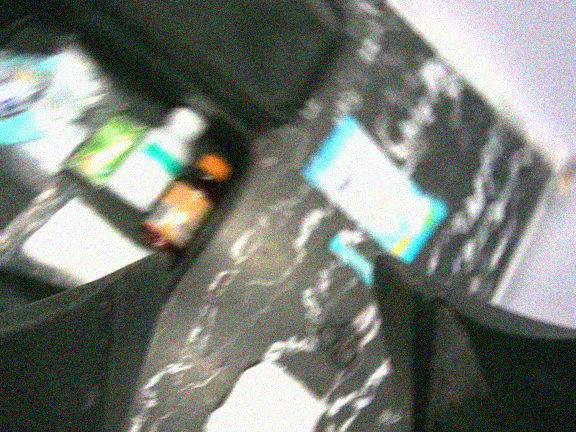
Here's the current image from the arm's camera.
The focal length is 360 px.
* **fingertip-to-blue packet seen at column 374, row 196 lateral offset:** Right by 11.3 cm.
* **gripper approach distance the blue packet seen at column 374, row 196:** 20.5 cm.
